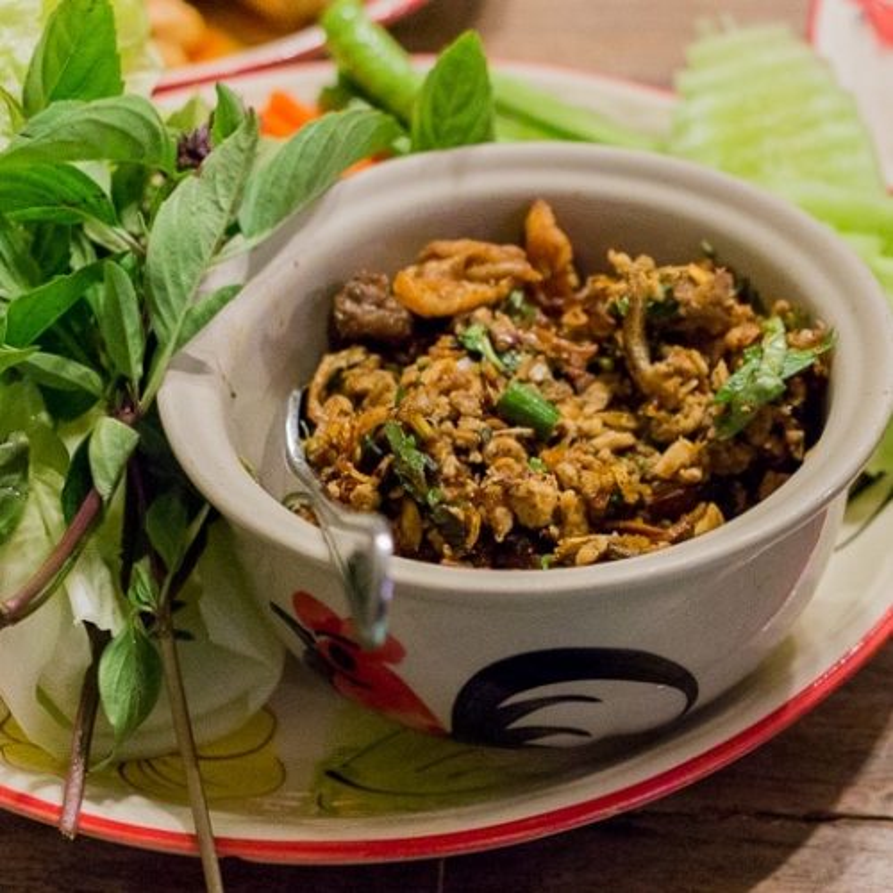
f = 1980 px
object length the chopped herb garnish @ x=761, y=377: 3.2 centimeters
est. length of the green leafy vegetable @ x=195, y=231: 5.4 centimeters
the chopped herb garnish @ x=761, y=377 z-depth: 41.3 centimeters
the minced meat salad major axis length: 11.1 centimeters
